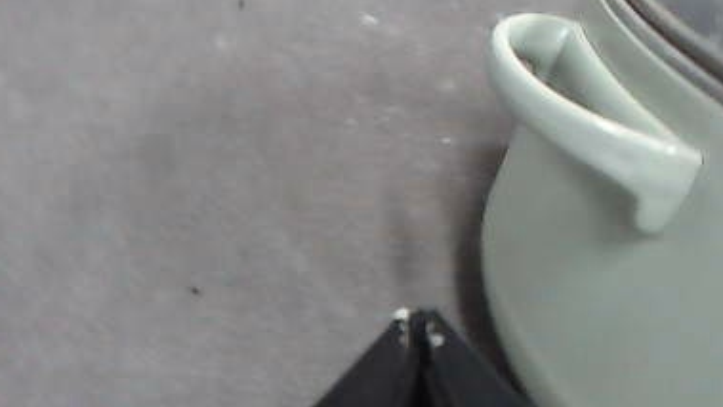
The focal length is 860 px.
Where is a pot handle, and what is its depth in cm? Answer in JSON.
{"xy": [609, 134], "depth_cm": 20.4}
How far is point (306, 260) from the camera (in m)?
0.33
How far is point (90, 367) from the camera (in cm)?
26.4
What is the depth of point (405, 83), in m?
0.47
